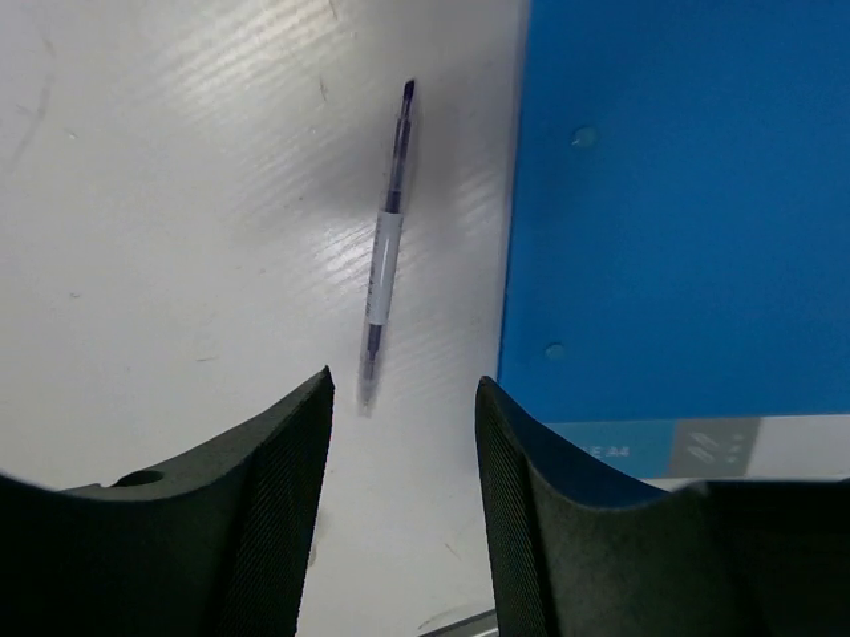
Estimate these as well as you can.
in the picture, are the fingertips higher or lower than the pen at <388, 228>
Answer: In the picture, the fingertips appear lower than the pen at <388, 228>.
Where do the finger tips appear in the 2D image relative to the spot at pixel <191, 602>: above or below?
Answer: In the 2D image, the finger tips are above the spot at pixel <191, 602>.
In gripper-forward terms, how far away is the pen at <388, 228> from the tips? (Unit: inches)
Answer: It's 3 in.
